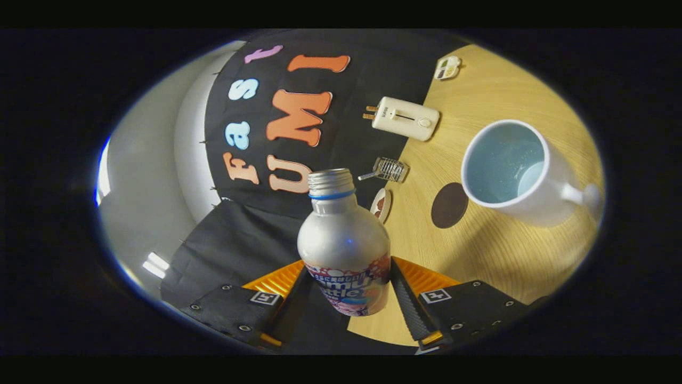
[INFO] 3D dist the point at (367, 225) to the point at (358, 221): 7 mm
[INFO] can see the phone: no
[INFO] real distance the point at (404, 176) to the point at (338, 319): 1116 mm
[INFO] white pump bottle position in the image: not in this picture
